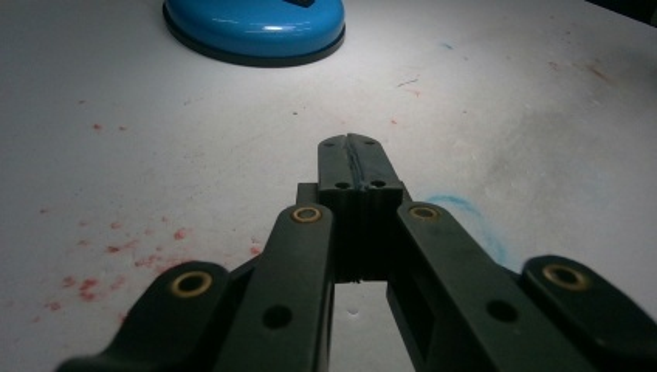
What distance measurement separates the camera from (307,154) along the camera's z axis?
0.621ft

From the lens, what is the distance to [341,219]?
0.296 feet

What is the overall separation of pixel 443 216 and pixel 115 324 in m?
0.119

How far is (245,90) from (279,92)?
0.072ft

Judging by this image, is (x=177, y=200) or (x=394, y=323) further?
(x=177, y=200)

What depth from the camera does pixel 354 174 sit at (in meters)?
0.095

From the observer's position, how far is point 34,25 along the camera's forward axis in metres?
0.223

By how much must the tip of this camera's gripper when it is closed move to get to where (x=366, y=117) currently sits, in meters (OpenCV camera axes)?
(0.020, -0.040, 0.111)

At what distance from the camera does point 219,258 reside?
0.141 metres

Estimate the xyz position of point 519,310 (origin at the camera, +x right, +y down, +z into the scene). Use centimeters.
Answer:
(3.0, 1.9, 5.2)

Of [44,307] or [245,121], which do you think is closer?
[44,307]

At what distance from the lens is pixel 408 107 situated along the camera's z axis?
0.765 ft

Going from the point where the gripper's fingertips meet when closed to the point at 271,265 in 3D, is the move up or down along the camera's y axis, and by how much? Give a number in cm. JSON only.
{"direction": "down", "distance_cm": 2.0}

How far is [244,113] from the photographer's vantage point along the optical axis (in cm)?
20.2

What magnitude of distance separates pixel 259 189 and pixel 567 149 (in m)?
0.212

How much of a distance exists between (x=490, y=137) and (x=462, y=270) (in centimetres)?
19.2

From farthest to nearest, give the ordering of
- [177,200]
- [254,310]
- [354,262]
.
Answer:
[177,200] → [354,262] → [254,310]

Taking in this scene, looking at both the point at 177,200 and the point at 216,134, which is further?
the point at 216,134

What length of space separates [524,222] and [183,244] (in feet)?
0.567

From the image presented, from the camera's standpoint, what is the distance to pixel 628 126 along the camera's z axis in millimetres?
265

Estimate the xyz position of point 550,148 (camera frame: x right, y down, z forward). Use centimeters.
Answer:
(15.2, -2.6, 22.9)

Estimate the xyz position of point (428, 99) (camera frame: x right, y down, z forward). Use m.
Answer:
(0.072, -0.063, 0.244)

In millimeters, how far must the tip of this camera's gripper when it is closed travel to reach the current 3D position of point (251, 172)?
80

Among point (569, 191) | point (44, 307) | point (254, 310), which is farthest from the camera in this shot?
point (569, 191)

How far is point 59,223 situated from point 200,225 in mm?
56

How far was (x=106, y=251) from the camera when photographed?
135mm

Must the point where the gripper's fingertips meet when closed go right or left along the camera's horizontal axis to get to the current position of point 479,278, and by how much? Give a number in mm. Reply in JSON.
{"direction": "right", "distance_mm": 22}
